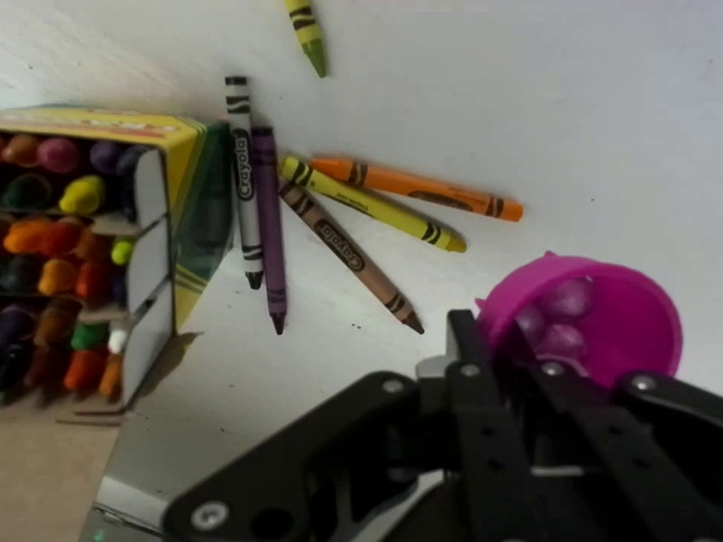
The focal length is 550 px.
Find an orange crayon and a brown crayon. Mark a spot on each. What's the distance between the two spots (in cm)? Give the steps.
Orange crayon: pixel (425, 189), depth ~ 23.1 cm
Brown crayon: pixel (350, 251), depth ~ 24.1 cm
Gap across the image ~ 4.1 cm
Depth gap = 24.1 - 23.1 = 1.0 cm
Straight-line distance = sqrt(gap across the image**2 + depth gap**2) = sqrt(4.1**2 + 1.0**2) = 4.2 cm
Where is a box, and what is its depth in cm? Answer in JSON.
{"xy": [198, 203], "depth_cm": 17.9}
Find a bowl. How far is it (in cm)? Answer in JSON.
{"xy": [639, 324], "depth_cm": 16.5}
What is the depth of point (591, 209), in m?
0.24
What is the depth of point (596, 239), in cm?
25.0
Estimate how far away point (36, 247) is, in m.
0.14
